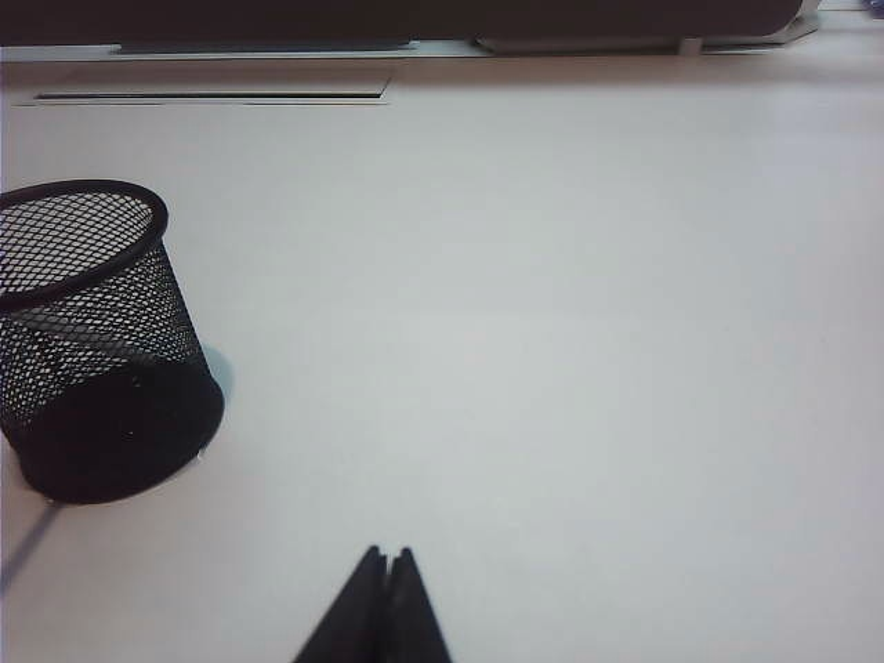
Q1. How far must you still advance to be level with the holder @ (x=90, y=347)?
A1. Something like 0.129 metres.

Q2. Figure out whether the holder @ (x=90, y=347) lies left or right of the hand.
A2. Going by the photo, left.

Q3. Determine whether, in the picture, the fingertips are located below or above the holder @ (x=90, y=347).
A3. In the picture, the fingertips are below the holder @ (x=90, y=347).

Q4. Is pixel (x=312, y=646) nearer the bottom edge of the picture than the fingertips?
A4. Yes.

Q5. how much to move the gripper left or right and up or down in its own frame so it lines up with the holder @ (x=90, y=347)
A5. Move the gripper 0.126 metres to the left and 0.045 metres down.

